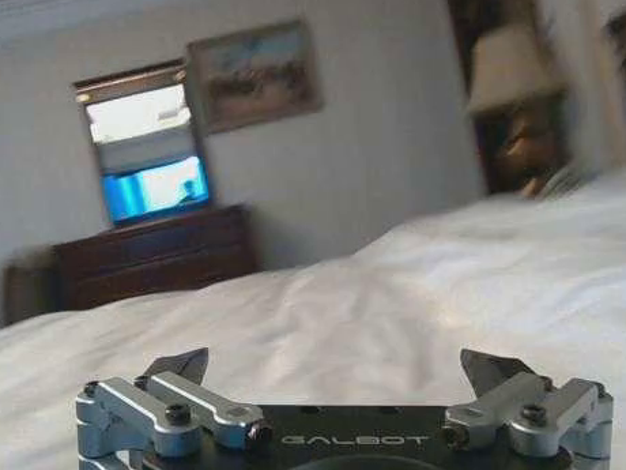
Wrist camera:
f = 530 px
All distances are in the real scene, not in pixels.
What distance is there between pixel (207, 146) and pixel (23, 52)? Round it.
133 cm
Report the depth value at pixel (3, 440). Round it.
57 cm
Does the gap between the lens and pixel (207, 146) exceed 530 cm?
nope
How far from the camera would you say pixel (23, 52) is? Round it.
344 cm
